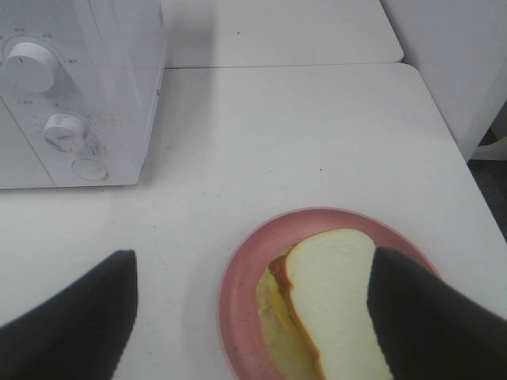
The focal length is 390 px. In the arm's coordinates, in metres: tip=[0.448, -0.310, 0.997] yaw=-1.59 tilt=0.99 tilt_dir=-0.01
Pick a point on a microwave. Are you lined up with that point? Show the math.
Microwave: pixel (96, 47)
Spot straight below the gripper: below the picture
Gap right in the picture ≈ -0.129 m
Gap up in the picture ≈ 0.239 m
Picture right, in the arm's axes = (cos(yaw), sin(yaw)) = (cos(-1.59), sin(-1.59)) = (-0.019, -1.000)
Picture up, in the arm's axes = (-sin(yaw), cos(yaw)) = (1.000, -0.019)
Move = gap right × picture right + gap up × picture up = -0.129 × (-0.019, -1.000) + 0.239 × (1.000, -0.019) = (0.241, 0.124) m
Goal = tip + move = (0.448, -0.310) + (0.241, 0.124) = (0.689, -0.186) m
Length of the move = √(0.241² + 0.124²) = 0.271 m
Lined up (within 0.02 m)? 0.271 ≥ 0.02, so no
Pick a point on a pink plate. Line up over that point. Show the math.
Pink plate: pixel (242, 273)
Spot straight below the gripper: below the picture
Gap right in the picture ≈ -0.007 m
Gap up in the picture ≈ 0.102 m
Picture right, in the arm's axes = (cos(yaw), sin(yaw)) = (cos(-1.59), sin(-1.59)) = (-0.019, -1.000)
Picture up, in the arm's axes = (-sin(yaw), cos(yaw)) = (1.000, -0.019)
Move = gap right × picture right + gap up × picture up = -0.007 × (-0.019, -1.000) + 0.102 × (1.000, -0.019) = (0.102, 0.005) m
Goal = tip + move = (0.448, -0.310) + (0.102, 0.005) = (0.550, -0.305) m
Length of the move = √(0.102² + 0.005²) = 0.102 m
Lined up to begin with (within 0.02 m)? 0.102 ≥ 0.02, so no
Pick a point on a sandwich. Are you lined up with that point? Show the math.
Sandwich: pixel (329, 301)
Spot straight below the gripper: below the picture
Gap right in the picture ≈ 0.066 m
Gap up in the picture ≈ 0.061 m
Picture right, in the arm's axes = (cos(yaw), sin(yaw)) = (cos(-1.59), sin(-1.59)) = (-0.019, -1.000)
Picture up, in the arm's axes = (-sin(yaw), cos(yaw)) = (1.000, -0.019)
Move = gap right × picture right + gap up × picture up = 0.066 × (-0.019, -1.000) + 0.061 × (1.000, -0.019) = (0.060, -0.067) m
Goal = tip + move = (0.448, -0.310) + (0.060, -0.067) = (0.508, -0.377) m
Length of the move = √(0.060² + (-0.067)²) = 0.090 m
Lined up (within 0.02 m)? 0.090 ≥ 0.02, so no
